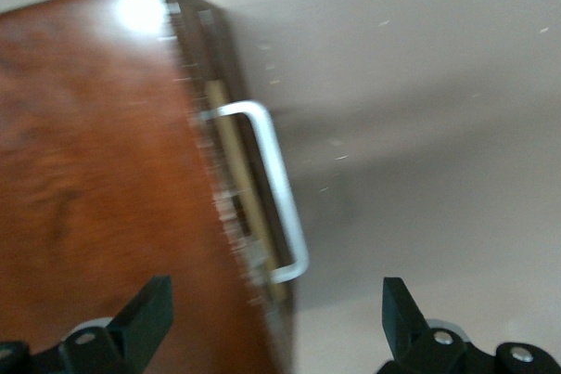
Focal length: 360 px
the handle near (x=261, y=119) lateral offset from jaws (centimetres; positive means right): -2.0
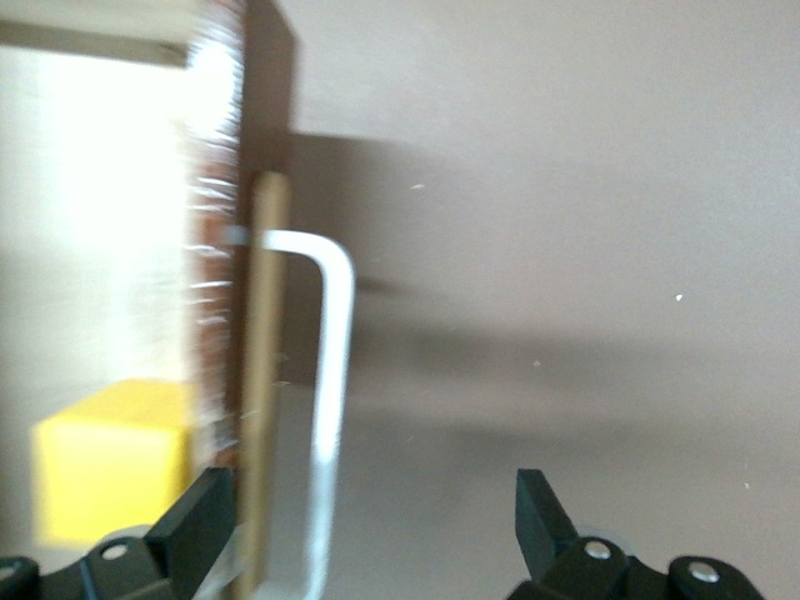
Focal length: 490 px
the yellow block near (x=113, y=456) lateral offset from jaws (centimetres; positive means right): -9.6
